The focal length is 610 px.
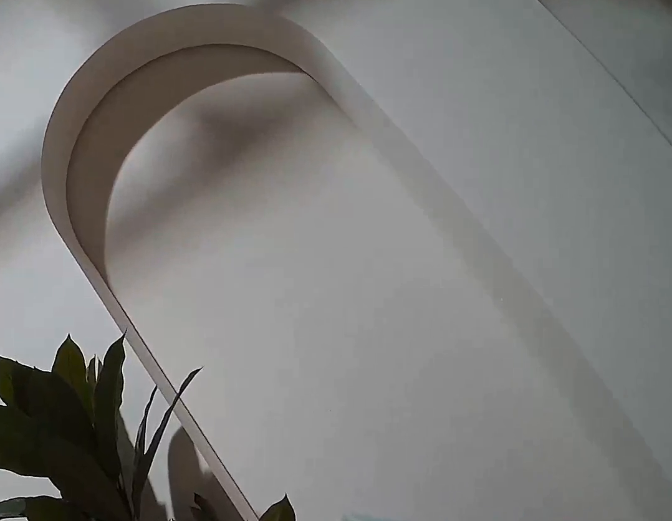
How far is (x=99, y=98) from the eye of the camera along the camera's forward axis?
1.678 m

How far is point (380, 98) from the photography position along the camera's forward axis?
1.531 metres

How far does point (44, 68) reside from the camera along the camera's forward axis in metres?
1.526

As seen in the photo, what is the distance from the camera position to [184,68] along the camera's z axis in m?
1.745

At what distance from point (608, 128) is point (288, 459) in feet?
3.528

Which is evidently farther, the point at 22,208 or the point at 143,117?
the point at 143,117

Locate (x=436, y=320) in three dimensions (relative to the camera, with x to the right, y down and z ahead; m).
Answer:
(0.251, 0.144, 1.586)

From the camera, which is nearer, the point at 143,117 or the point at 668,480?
the point at 668,480

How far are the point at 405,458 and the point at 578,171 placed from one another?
764 millimetres

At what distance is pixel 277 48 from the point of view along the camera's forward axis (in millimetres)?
1714

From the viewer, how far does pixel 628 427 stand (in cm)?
138.4

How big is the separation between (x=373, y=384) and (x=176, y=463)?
20.92 inches

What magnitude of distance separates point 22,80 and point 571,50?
1371 mm

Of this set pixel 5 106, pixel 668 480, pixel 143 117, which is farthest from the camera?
pixel 143 117

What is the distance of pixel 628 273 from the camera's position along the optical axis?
144.7 cm

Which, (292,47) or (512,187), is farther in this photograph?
(292,47)

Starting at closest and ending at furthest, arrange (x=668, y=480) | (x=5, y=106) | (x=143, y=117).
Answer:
1. (x=668, y=480)
2. (x=5, y=106)
3. (x=143, y=117)

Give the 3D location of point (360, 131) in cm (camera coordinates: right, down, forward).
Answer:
(7.0, -34.2, 170.3)

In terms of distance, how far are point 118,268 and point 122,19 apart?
659 millimetres

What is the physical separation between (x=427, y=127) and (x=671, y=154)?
22.24 inches

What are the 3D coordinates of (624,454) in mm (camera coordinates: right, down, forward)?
(670, 426, 1447)

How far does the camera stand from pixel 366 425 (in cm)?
151.4

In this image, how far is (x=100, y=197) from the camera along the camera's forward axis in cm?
163.7
